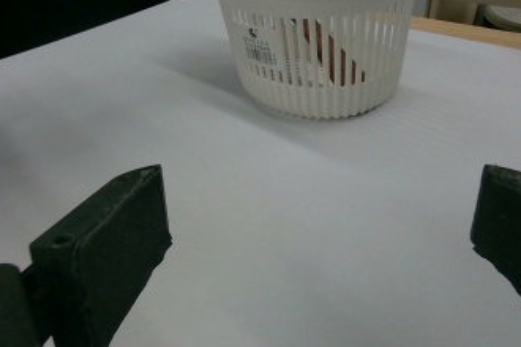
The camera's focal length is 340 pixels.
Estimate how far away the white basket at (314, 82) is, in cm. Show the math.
True span: about 13.3 cm
Edges: (231, 43), (404, 43)
Span in the image = 404 - 231 = 173 px
Depth = focal length * true span / span in the image = 340 * 13.3 / 173 = 26.1 cm
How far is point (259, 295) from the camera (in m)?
0.17
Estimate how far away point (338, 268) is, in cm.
17.5
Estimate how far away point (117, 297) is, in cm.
6.9
